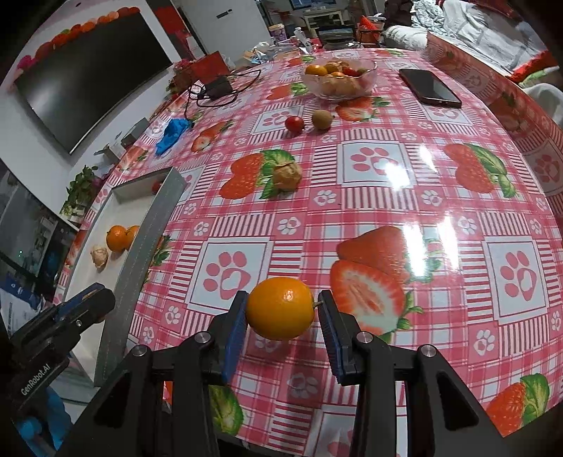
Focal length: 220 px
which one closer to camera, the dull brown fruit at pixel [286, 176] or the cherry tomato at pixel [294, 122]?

dull brown fruit

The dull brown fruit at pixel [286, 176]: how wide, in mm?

27

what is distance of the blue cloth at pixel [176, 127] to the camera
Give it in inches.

14.9

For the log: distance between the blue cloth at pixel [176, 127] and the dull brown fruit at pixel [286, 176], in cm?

35.2

